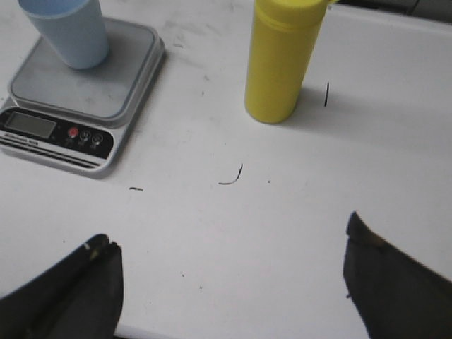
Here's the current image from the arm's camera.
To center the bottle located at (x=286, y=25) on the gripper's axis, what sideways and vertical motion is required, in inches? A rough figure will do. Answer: right by 2 inches, up by 3 inches
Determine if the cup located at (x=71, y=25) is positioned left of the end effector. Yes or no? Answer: yes
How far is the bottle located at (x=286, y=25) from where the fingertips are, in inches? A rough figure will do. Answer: 9 inches
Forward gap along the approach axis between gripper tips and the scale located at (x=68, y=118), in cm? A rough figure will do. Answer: 29 centimeters
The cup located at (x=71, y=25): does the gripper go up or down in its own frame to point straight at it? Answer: up
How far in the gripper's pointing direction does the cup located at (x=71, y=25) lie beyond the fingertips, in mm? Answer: 265 millimeters
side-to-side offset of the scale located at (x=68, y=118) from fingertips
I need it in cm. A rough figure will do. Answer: left by 18 centimeters
